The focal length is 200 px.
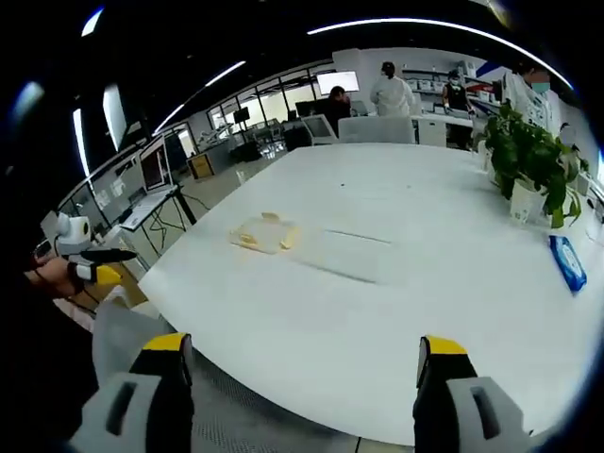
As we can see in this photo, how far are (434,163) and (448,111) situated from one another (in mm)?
3043

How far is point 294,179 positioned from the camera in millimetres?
755

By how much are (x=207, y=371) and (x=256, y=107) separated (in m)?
5.89

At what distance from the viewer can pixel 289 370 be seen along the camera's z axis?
0.761 ft

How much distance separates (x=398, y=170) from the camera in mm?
634

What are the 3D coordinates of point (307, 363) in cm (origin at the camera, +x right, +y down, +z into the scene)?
(0.6, 16.8, 23.5)

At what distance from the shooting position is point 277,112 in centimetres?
452.3

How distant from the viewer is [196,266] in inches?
18.59

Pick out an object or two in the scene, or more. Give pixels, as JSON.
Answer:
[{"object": "potted plant", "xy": [533, 156]}, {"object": "clear flat sheet", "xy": [347, 253]}, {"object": "blue packet", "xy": [567, 260]}]

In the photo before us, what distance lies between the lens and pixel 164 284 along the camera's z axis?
0.45 meters

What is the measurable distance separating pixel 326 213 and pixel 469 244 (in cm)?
36.0

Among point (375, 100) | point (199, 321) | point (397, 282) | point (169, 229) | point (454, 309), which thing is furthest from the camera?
point (169, 229)

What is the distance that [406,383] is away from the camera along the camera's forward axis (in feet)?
0.58

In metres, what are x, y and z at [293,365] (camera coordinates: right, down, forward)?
(-0.014, 0.173, 0.237)

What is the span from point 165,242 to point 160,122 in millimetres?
4686

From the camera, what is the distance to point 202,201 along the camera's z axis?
2982 millimetres

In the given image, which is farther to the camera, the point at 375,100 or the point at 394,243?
the point at 375,100

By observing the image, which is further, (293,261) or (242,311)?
(293,261)
